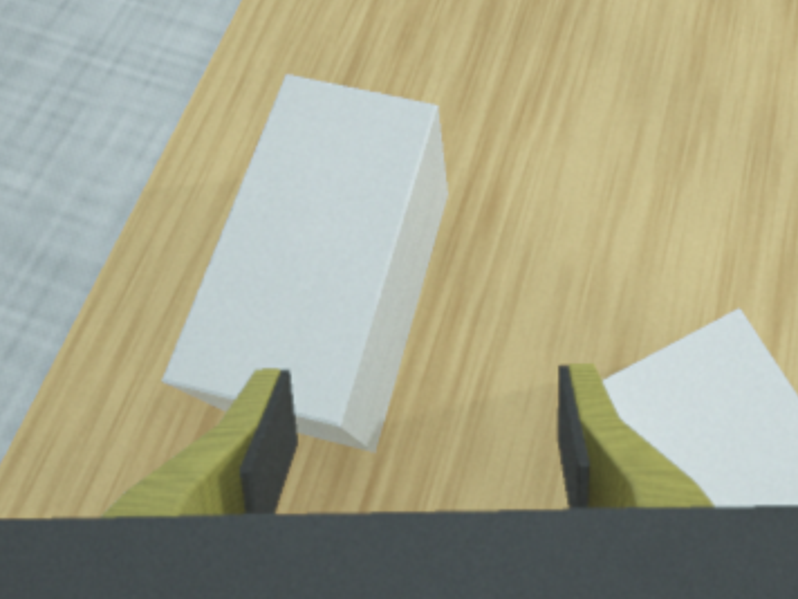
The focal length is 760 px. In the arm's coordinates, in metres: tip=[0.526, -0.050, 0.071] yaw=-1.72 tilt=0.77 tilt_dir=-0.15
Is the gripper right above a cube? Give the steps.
Cube: pixel (729, 420)
Spot straight below the gripper: (450, 455)
Offset right in the picture ≈ 0.074 m
Offset up in the picture ≈ 0.003 m
Picture right, in the arm's axes = (cos(yaw), sin(yaw)) = (cos(-1.72), sin(-1.72)) = (-0.149, -0.989)
Picture up, in the arm's axes = (-sin(yaw), cos(yaw)) = (0.989, -0.149)
Move = offset right × picture right + offset up × picture up = 0.074 × (-0.149, -0.989) + 0.003 × (0.989, -0.149) = (-0.008, -0.074) m
Goal = tip + move = (0.526, -0.050) + (-0.008, -0.074) = (0.518, -0.124) m
Length of the move = √((-0.008)² + (-0.074)²) = 0.074 m
Lined up (within 0.02 m)? 0.074 ≥ 0.02, so no
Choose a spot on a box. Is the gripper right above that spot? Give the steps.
Box: pixel (321, 259)
Spot straight below the gripper: (450, 455)
Offset right in the picture ≈ -0.031 m
Offset up in the picture ≈ 0.045 m
Picture right, in the arm's axes = (cos(yaw), sin(yaw)) = (cos(-1.72), sin(-1.72)) = (-0.149, -0.989)
Picture up, in the arm's axes = (-sin(yaw), cos(yaw)) = (0.989, -0.149)
Move = offset right × picture right + offset up × picture up = -0.031 × (-0.149, -0.989) + 0.045 × (0.989, -0.149) = (0.049, 0.024) m
Goal = tip + move = (0.526, -0.050) + (0.049, 0.024) = (0.575, -0.026) m
Length of the move = √(0.049² + 0.024²) = 0.055 m
Lined up (within 0.02 m)? 0.055 ≥ 0.02, so no
